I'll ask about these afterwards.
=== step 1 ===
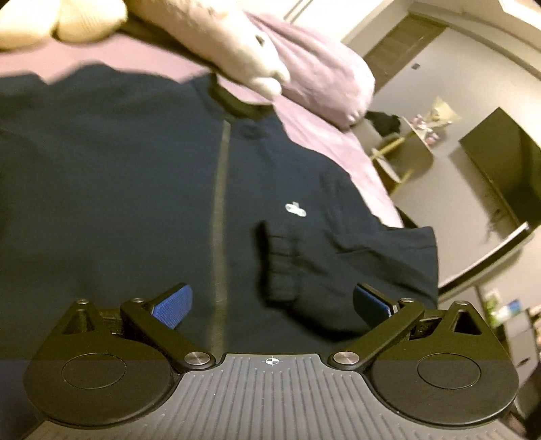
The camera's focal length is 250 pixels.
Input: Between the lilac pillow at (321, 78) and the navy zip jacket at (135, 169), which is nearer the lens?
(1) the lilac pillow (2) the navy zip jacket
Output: (2)
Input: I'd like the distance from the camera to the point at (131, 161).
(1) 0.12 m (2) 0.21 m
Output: (2)
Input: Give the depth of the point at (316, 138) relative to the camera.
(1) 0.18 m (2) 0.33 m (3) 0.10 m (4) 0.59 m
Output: (4)
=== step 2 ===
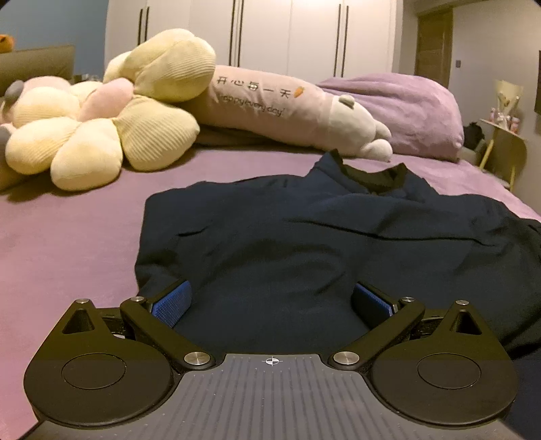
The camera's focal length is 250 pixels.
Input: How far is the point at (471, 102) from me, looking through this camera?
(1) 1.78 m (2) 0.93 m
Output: (1)
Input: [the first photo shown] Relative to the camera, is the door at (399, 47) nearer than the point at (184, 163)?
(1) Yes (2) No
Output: (2)
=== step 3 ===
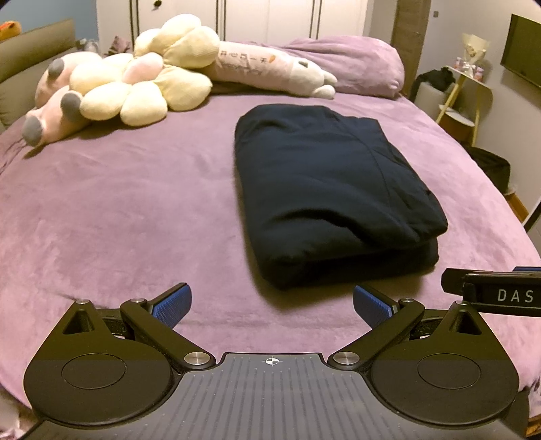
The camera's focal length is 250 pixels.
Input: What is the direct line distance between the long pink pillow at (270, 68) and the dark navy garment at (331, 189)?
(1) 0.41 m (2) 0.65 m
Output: (2)
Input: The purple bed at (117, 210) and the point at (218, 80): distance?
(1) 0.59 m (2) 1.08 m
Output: (1)
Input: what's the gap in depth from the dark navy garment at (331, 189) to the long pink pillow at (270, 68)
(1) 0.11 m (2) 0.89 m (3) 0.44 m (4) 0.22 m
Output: (3)
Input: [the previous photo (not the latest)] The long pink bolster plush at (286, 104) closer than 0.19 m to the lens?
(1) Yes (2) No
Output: (2)
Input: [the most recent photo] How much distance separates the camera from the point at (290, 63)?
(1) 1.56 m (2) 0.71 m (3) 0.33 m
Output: (2)
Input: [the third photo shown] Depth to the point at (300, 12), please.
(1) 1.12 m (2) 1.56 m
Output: (2)
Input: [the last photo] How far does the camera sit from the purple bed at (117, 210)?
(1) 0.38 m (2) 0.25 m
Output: (1)
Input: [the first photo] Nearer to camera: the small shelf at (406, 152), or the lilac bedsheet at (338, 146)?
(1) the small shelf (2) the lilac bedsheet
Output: (2)
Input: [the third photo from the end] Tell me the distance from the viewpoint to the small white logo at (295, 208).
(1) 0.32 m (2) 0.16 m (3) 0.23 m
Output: (1)
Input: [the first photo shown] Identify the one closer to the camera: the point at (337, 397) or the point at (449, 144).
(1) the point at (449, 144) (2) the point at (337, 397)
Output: (2)
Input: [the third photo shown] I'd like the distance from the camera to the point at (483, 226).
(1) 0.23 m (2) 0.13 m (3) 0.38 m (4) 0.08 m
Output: (3)
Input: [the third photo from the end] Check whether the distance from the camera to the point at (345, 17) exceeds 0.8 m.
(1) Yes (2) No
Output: (1)
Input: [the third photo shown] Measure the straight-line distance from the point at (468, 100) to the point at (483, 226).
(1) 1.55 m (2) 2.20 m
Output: (2)
